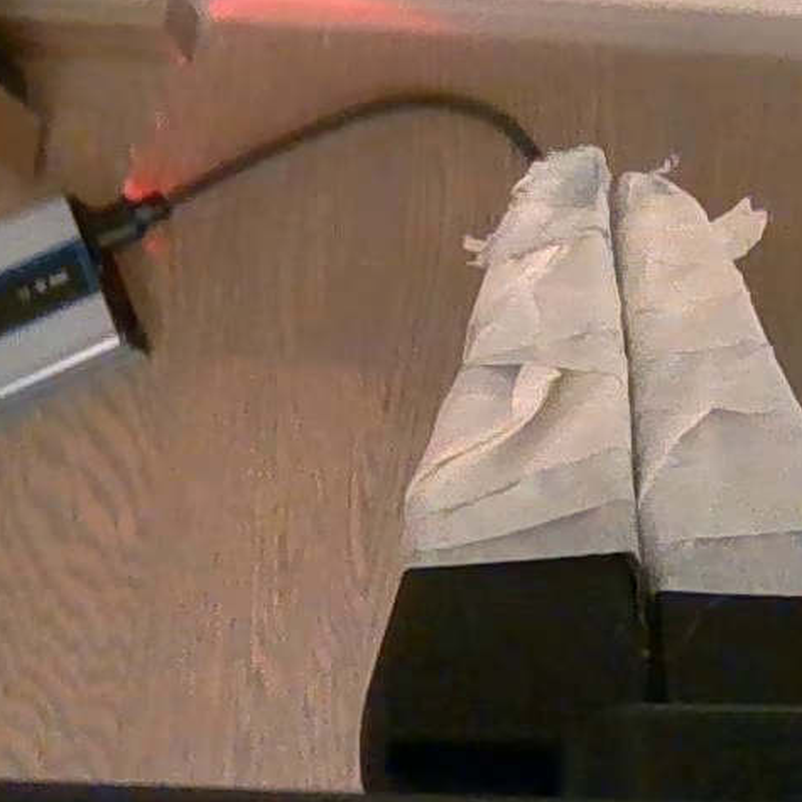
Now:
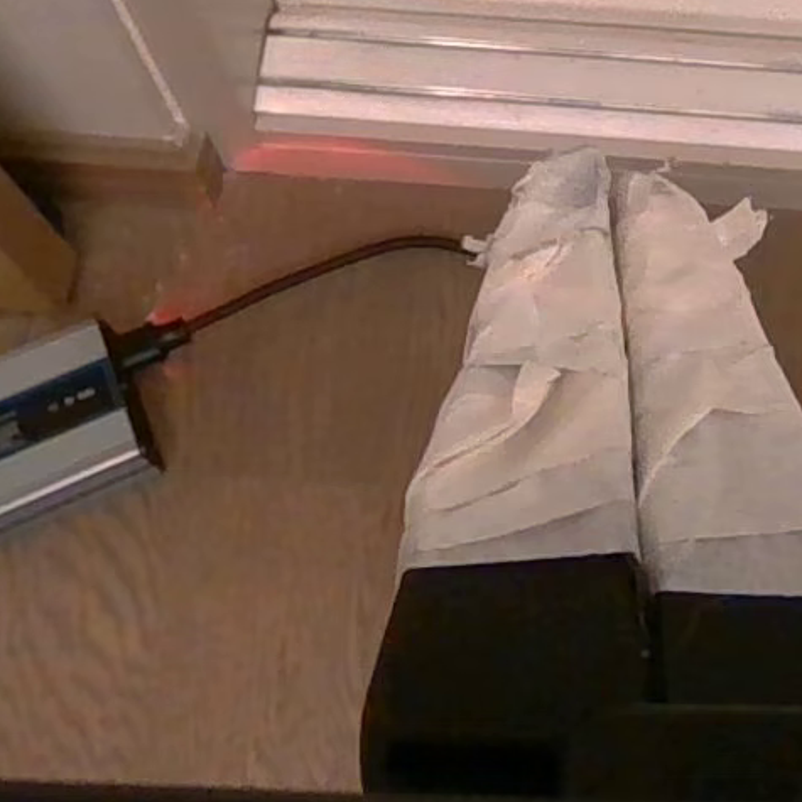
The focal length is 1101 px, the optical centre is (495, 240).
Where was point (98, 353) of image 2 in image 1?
[70, 234]
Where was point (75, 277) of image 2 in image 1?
[41, 143]
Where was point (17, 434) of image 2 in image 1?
out of view
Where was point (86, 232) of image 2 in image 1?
[50, 92]
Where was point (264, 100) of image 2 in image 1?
out of view
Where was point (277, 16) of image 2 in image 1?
out of view
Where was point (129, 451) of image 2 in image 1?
[109, 339]
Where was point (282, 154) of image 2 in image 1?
[261, 2]
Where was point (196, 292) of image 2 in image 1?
[175, 157]
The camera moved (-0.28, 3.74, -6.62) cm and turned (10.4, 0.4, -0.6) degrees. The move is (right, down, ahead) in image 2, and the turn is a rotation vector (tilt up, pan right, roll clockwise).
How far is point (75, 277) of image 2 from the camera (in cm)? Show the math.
In image 1: (41, 143)
Lens distortion: small
Without the rotation = (41, 143) rotated by (-10.4, -0.4, 0.6) degrees = (32, 339)
Shift in y = 339 − 277 = 62 px
Pixels from centre = 339 − 240 = 99 px
Depth = (focal length × move down − pixels from centre × move ahead) ÷ shift = (1101 × 3.74 − 99 × (-6.62)) ÷ 62 = (4117.74 − (-655.38)) ÷ 62 = 4773.12 ÷ 62 = 77.0 cm
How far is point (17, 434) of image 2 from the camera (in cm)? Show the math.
In image 1: out of view, so can't triangulate
Depth by eye ≈ 68.4 cm
